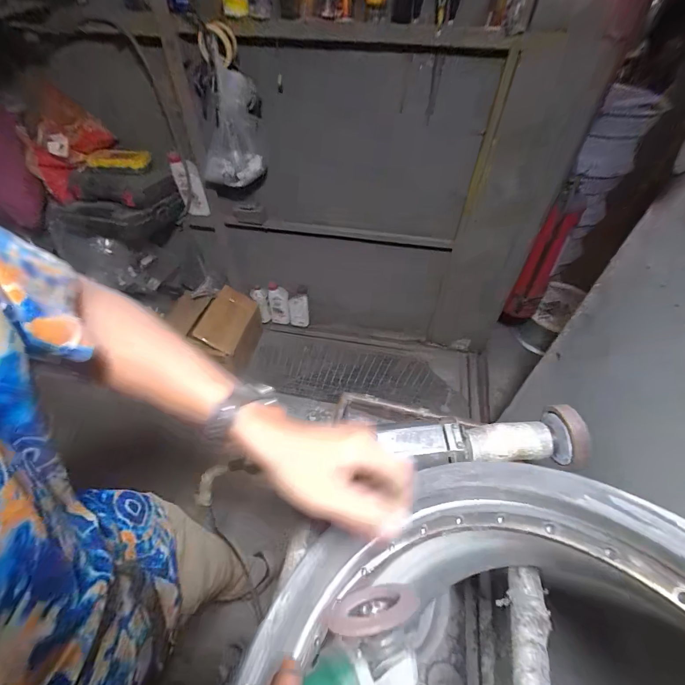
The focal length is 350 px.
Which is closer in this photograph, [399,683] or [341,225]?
[399,683]

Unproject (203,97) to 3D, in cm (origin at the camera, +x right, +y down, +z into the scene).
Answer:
(-45.6, -80.2, 113.4)

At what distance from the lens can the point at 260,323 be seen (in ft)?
5.871

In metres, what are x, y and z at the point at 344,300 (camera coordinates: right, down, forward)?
(0.010, -0.212, 1.731)

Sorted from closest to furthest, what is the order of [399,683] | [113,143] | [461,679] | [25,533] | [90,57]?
[25,533], [399,683], [461,679], [90,57], [113,143]

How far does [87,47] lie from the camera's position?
3.638 feet

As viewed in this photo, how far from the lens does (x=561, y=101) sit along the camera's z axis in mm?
1132

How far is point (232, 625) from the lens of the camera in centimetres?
109.1

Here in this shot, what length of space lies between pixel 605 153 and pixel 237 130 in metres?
1.401

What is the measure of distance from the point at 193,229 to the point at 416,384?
1.275 meters

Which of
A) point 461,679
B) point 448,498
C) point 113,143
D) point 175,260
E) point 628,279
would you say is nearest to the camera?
point 448,498

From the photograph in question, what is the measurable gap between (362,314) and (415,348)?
0.320m

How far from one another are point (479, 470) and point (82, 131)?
1.735 meters

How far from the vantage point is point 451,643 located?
104.0cm

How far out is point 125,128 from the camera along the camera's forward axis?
4.248 feet

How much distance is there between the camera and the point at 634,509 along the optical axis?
0.868ft

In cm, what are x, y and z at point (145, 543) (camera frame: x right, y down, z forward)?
(-27.0, 27.5, 47.4)

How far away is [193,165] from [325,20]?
2.190 feet

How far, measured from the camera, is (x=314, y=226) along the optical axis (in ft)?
4.675

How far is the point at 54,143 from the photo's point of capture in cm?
128.7

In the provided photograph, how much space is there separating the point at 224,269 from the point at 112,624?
1.517 metres

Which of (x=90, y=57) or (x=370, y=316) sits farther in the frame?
(x=370, y=316)

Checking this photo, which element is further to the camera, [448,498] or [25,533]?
[448,498]
